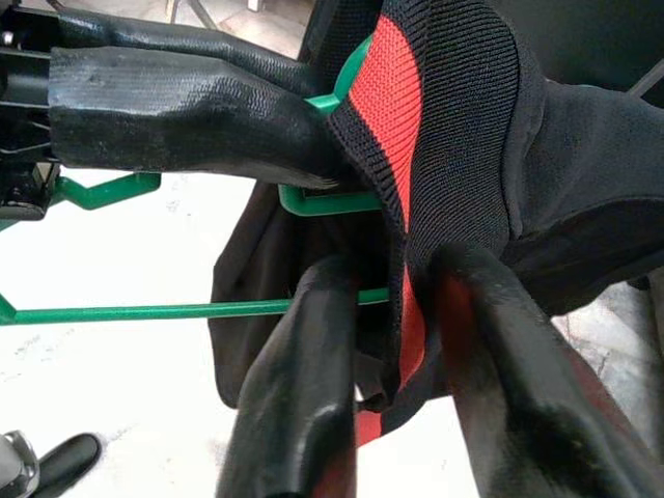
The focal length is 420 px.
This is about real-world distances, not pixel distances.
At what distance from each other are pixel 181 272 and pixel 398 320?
819 mm

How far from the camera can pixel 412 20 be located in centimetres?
7.1

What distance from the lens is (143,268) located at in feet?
2.72

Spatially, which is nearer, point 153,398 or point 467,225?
point 467,225

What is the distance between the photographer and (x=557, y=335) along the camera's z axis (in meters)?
0.06

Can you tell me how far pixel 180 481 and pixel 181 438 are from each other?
67 millimetres

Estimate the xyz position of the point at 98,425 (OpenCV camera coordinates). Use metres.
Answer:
(-0.401, 0.309, 0.707)

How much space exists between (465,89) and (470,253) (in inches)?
1.55

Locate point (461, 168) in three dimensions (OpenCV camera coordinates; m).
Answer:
(0.033, -0.019, 0.105)

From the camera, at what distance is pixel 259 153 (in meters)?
0.08

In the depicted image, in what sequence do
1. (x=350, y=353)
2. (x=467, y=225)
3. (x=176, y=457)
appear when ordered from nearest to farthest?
(x=350, y=353)
(x=467, y=225)
(x=176, y=457)

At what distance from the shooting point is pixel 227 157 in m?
0.08

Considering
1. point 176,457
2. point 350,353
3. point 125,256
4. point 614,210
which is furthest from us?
point 125,256

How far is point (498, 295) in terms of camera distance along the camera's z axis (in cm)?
7.0

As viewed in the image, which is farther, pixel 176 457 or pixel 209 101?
pixel 176 457

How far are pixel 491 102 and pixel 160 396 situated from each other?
31.24 inches

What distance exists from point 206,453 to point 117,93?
78.2cm

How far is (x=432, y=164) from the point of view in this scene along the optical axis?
0.10 metres

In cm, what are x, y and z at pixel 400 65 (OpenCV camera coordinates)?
(1.2, -3.1, 7.1)

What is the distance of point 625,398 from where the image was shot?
0.87 meters

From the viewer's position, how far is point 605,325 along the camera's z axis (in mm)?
932

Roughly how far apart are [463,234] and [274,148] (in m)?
0.06
